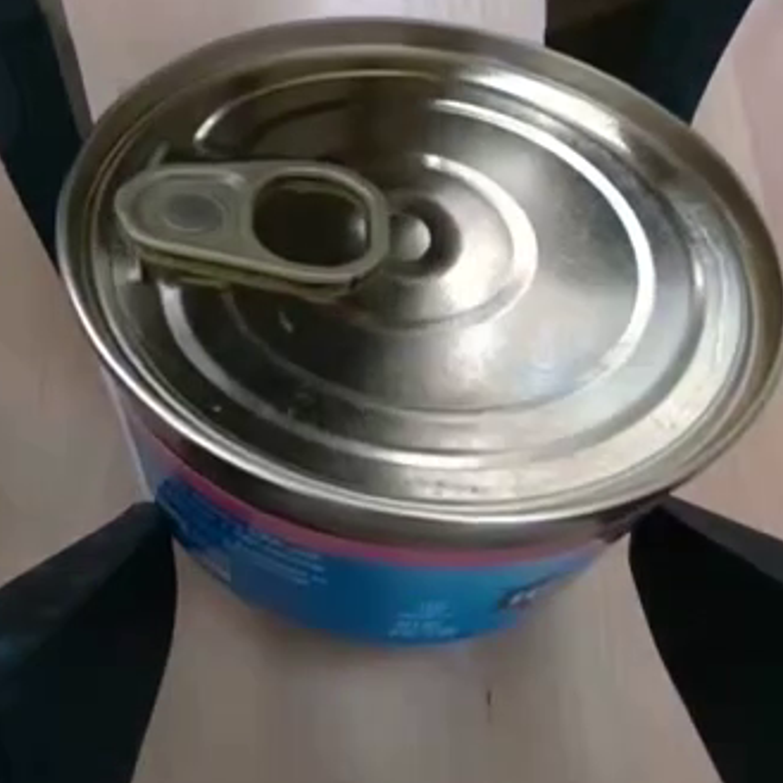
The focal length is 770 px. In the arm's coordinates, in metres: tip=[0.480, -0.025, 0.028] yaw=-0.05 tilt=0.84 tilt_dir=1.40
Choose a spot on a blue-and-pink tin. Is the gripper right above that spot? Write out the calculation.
Blue-and-pink tin: pixel (424, 339)
Going straight down, the gripper lands at: (395, 541)
Gap right in the image ≈ -0.002 m
Gap up in the image ≈ 0.015 m
Image right, in the arm's axes = (cos(yaw), sin(yaw)) = (cos(-0.05), sin(-0.05)) = (0.999, -0.050)
Image up, in the arm's axes = (-sin(yaw), cos(yaw)) = (0.050, 0.999)
Move = gap right * image right + gap up * image up = -0.002 * (0.999, -0.050) + 0.015 * (0.050, 0.999) = (-0.001, 0.015) m
New position = tip + move = (0.480, -0.025) + (-0.001, 0.015) = (0.479, -0.010) m
Distance to move = sqrt((-0.001)^2 + 0.015^2) = 0.015 m
Lined up (within 0.02 m)? 0.015 < 0.02, so yes
